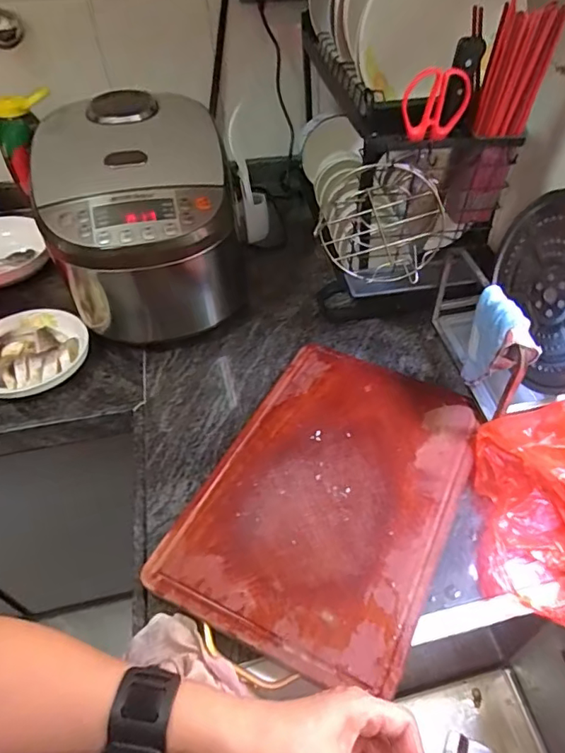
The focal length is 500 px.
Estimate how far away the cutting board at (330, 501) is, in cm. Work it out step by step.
Edges: (375, 364), (270, 659)
Actual size: about 37.9 cm
Apparent size = sqrt((375 - 270)^2 + (659 - 364)^2) = 313 px
Depth = focal length * actual size / apparent size = 500 * 37.9 / 313 = 60.5 cm
